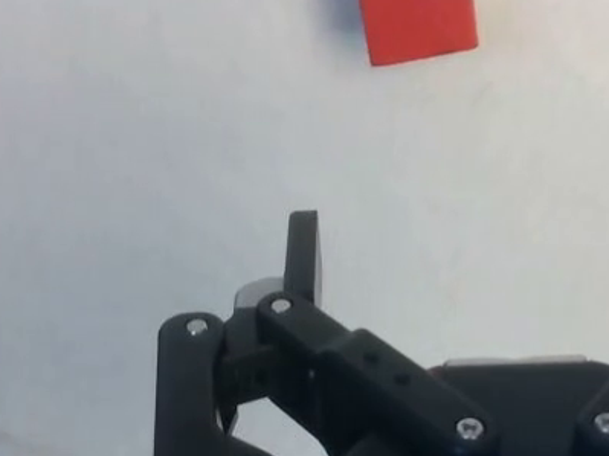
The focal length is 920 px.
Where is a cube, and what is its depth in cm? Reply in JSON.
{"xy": [414, 14], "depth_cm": 40.8}
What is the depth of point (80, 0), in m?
0.456
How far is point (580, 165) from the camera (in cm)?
51.3
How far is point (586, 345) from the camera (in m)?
0.594
